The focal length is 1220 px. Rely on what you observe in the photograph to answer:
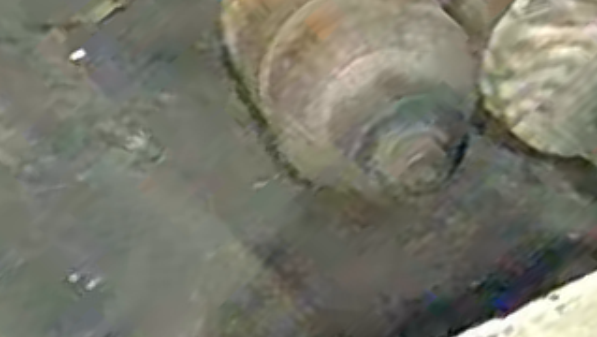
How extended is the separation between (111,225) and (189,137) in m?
0.038

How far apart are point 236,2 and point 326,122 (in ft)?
0.167

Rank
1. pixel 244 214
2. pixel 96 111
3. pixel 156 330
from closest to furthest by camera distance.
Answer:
pixel 156 330 → pixel 244 214 → pixel 96 111

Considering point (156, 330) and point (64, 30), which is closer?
point (156, 330)

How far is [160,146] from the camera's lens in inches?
12.35

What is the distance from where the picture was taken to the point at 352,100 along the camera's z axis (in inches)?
10.60

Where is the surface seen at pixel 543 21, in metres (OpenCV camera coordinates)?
(0.054, -0.033, 0.275)

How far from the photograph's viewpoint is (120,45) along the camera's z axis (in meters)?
0.357

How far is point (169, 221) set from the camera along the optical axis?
291mm

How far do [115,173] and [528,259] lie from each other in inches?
4.08

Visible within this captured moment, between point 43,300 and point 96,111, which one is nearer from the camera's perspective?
point 43,300

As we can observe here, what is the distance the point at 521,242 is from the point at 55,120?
128 millimetres

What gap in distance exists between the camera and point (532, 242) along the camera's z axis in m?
0.280

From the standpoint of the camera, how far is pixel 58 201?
0.983 feet

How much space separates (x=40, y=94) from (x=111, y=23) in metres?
0.041

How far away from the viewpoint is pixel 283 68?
27.8 centimetres

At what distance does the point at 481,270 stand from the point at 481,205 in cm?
1.6

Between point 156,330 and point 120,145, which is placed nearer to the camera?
point 156,330

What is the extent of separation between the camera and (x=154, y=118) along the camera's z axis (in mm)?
325

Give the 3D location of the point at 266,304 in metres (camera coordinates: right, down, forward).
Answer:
(-0.007, 0.030, 0.268)

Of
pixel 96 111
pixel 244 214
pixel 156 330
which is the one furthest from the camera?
pixel 96 111

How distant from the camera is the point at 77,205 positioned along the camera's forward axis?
298 mm

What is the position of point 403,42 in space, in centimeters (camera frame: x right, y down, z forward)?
(2.3, -2.8, 27.4)
